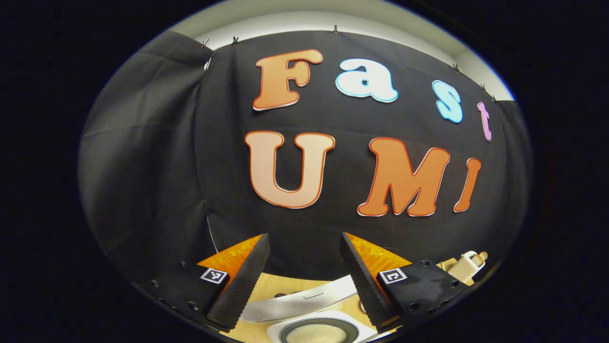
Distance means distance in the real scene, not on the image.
Q1. Can you measure the spot at pixel 240,145 to the spot at pixel 385,220? Answer in a sentence.
A1. The estimated distance from the spot at pixel 385,220 to the spot at pixel 240,145 is 64.8 cm.

Q2. Roughly how far is the spot at pixel 376,121 from the spot at pixel 291,77 in the actual scene? Answer in a sentence.
A2. The 3D distance between the spot at pixel 376,121 and the spot at pixel 291,77 comes to 35.7 cm.

Q3. What's the range from the camera to the spot at pixel 240,145? Tell me briefly.
A3. The depth of the spot at pixel 240,145 is 55.4 cm.

